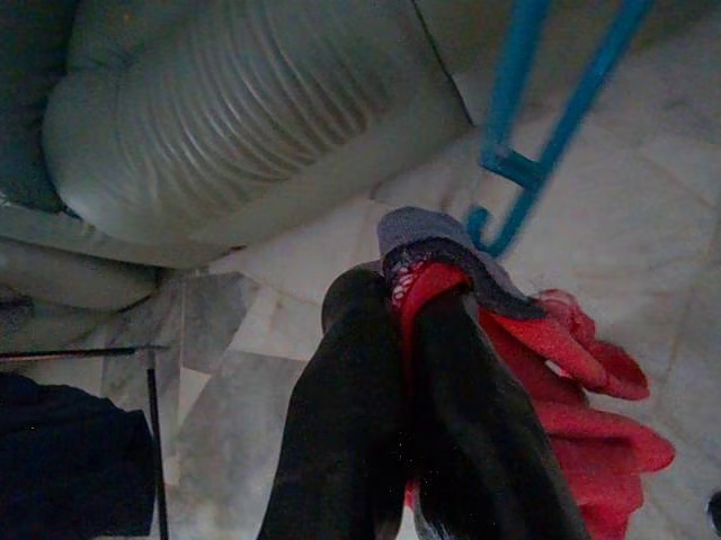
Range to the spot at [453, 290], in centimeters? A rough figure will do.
roughly 7 centimeters

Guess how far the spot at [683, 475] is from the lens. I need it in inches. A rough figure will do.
roughly 20 inches

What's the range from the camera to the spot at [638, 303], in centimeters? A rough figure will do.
roughly 57 centimeters

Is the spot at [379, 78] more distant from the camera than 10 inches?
yes

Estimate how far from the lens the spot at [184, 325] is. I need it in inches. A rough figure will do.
roughly 36 inches

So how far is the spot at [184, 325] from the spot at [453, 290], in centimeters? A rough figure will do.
roughly 93 centimeters

